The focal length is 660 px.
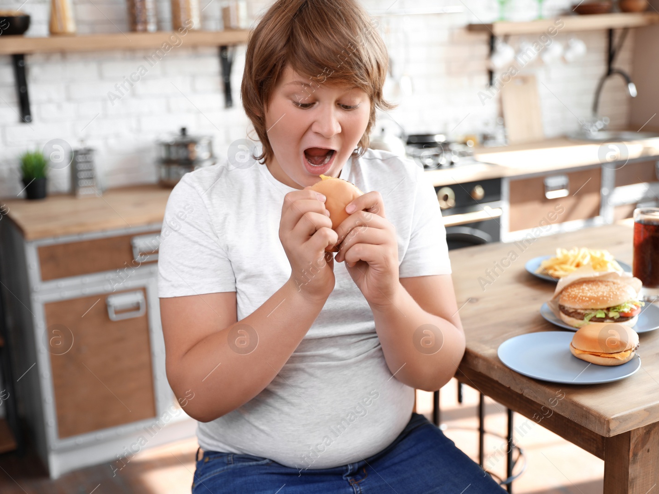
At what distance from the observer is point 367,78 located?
1113 millimetres

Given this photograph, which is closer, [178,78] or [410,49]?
[178,78]

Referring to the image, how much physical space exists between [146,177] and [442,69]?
66.5 inches

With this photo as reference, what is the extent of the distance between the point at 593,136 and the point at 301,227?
3307 mm

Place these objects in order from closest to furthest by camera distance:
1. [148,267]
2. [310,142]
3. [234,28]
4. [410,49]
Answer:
[310,142] → [148,267] → [234,28] → [410,49]

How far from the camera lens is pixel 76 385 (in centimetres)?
234

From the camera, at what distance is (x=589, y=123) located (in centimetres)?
405

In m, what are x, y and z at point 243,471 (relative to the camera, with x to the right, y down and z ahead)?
(-0.15, 0.39, 1.13)

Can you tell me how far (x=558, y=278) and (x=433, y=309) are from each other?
401mm

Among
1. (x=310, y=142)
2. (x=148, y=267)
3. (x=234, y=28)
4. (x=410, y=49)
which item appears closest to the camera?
(x=310, y=142)

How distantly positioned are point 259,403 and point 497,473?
54.5 inches

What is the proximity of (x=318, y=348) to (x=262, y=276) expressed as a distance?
0.54 feet

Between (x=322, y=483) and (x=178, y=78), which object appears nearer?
(x=322, y=483)

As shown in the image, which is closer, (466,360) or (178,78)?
(466,360)

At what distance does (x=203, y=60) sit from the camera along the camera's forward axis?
2986 millimetres

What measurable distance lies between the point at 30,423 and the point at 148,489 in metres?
0.76

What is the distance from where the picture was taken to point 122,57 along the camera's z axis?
9.17ft

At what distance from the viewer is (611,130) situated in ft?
13.5

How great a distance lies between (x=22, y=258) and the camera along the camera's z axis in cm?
230

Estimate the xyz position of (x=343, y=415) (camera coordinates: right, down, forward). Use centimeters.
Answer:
(3, 30, 117)

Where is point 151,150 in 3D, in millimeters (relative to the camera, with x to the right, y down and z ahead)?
(-790, -428, 2935)

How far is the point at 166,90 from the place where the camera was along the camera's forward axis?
9.56 feet

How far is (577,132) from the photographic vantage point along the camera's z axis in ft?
13.1
